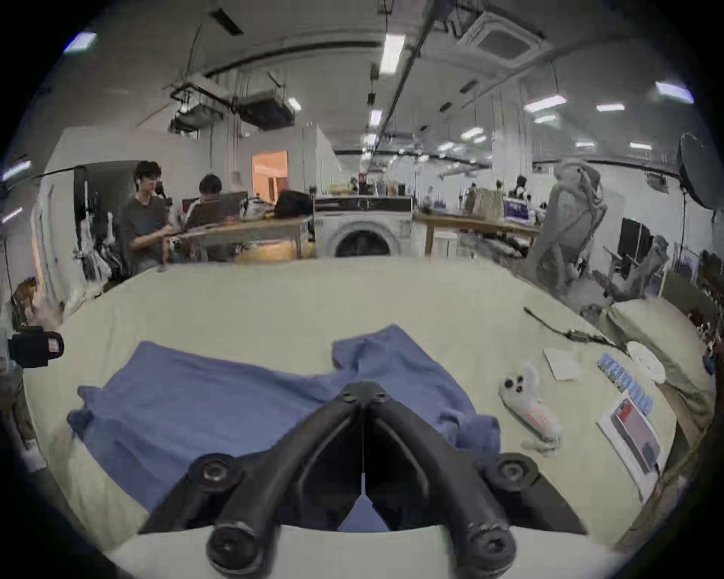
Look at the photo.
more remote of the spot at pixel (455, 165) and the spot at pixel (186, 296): spot at pixel (455, 165)
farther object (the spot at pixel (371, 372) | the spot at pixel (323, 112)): spot at pixel (323, 112)
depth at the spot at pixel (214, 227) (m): 1.0
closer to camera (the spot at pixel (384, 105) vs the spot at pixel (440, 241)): spot at pixel (440, 241)
